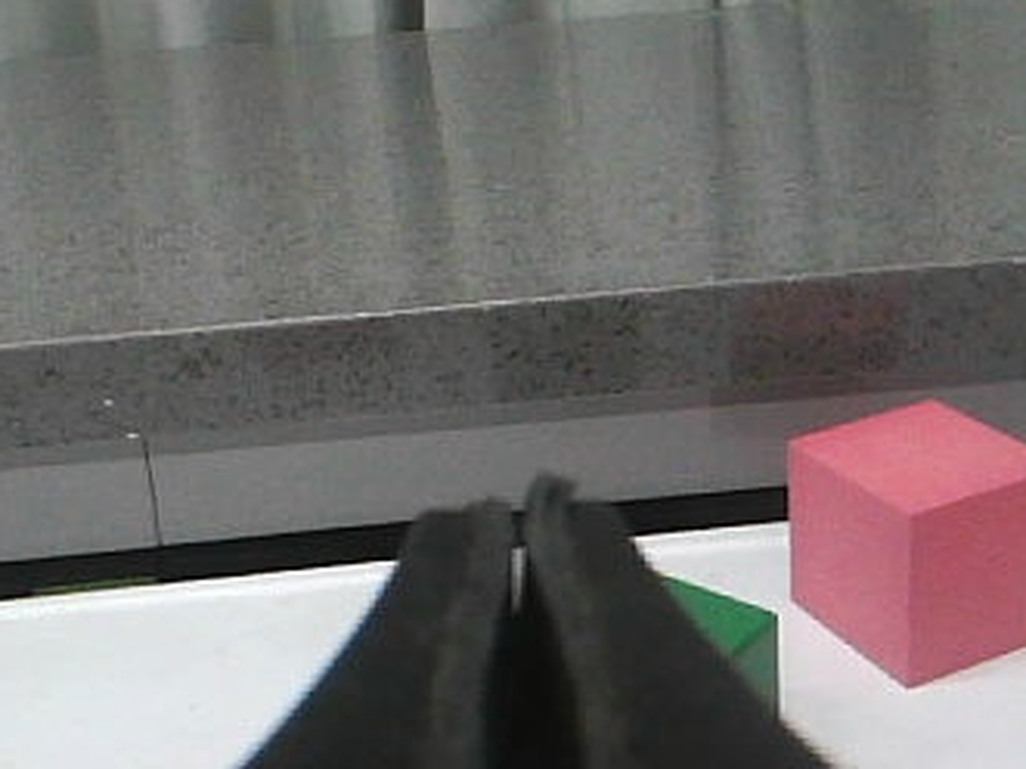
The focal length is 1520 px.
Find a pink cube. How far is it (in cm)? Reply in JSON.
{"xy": [928, 516], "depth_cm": 44.7}
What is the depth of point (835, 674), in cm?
47.2
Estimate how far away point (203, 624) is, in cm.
52.5
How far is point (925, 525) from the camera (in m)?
0.447
